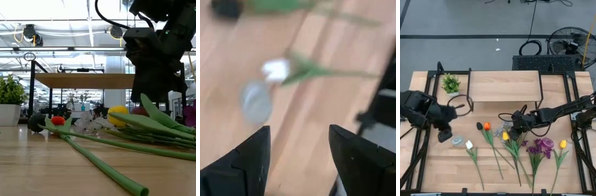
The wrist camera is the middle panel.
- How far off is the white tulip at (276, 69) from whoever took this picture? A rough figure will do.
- approx. 32 centimeters
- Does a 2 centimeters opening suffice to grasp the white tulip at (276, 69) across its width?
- no
